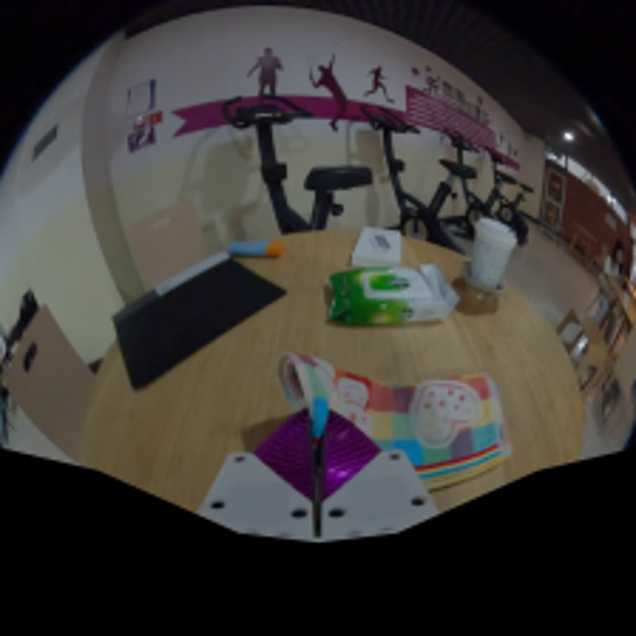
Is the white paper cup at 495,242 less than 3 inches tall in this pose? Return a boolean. False
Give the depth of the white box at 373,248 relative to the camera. 21.3 inches
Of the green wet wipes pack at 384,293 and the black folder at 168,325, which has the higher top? The green wet wipes pack
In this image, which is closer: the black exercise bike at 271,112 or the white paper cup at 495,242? The white paper cup
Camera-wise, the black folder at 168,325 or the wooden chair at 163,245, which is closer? The black folder
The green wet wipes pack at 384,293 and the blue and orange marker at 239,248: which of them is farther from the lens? The blue and orange marker
